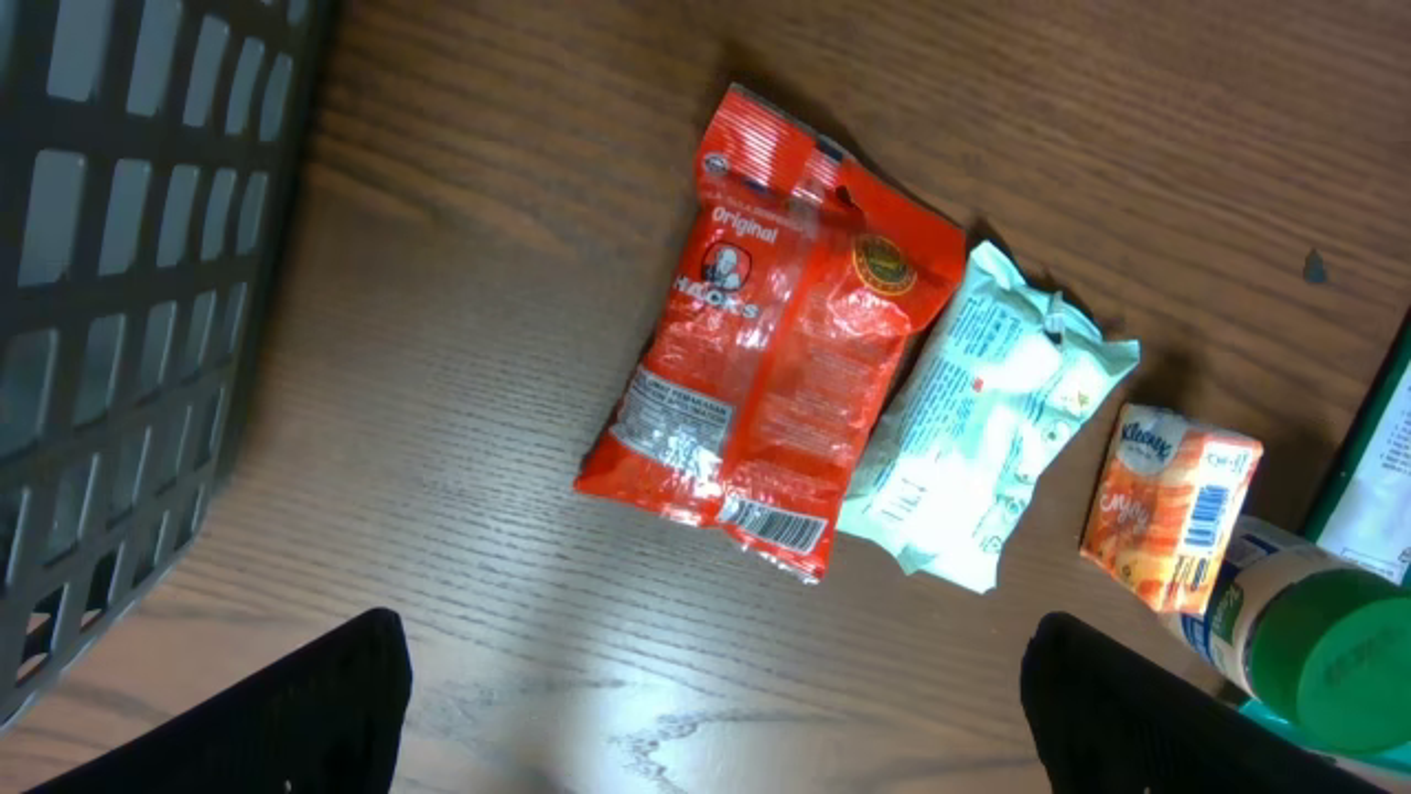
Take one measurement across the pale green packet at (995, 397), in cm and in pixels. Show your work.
Real size: about 12.8 cm
Endpoints: (893, 555), (1061, 296)
Size in the image = sqrt((1061 - 893)^2 + (555 - 296)^2) = 309 px
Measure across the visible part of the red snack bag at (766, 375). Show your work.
Real size: about 15.1 cm
Endpoints: (709, 524), (852, 156)
Size in the image = sqrt((852 - 709)^2 + (524 - 156)^2) = 395 px
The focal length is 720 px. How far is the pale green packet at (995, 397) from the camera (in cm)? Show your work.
Distance from the camera = focal length * real size / size in the image = 720 * 12.8 / 309 = 29.8 cm
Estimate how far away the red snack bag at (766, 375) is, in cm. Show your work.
Distance from the camera = focal length * real size / size in the image = 720 * 15.1 / 395 = 27.5 cm
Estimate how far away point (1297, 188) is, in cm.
30.2
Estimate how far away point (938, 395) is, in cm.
28.5
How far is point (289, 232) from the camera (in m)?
0.276
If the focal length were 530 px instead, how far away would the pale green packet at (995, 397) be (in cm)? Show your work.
Distance from the camera = focal length * real size / size in the image = 530 * 12.8 / 309 = 22.0 cm
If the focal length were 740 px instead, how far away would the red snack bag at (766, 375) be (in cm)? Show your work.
Distance from the camera = focal length * real size / size in the image = 740 * 15.1 / 395 = 28.3 cm
